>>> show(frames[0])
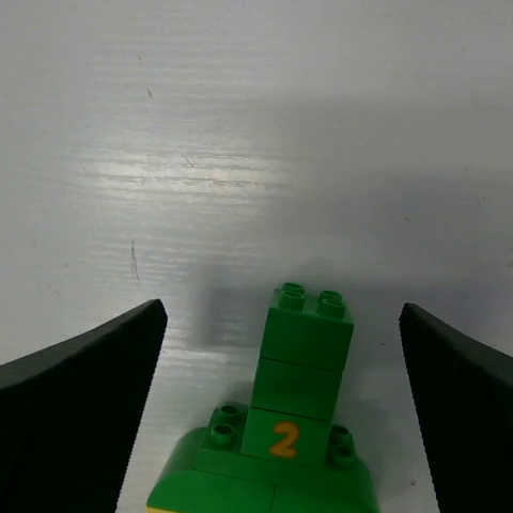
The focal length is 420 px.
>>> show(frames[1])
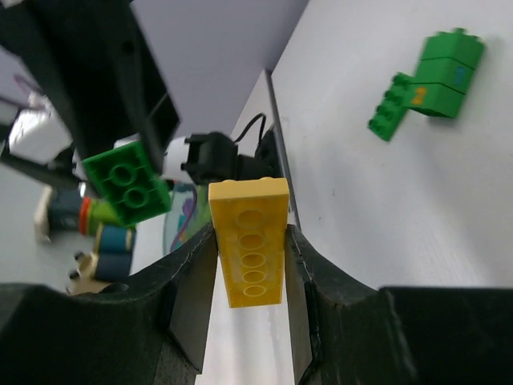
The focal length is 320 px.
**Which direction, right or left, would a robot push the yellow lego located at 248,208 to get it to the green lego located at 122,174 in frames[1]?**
left

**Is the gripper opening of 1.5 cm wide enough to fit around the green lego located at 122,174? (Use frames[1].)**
no

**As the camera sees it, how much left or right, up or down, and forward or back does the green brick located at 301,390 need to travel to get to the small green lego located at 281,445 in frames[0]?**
0.7 cm to the left, 2.2 cm down, 0.4 cm forward

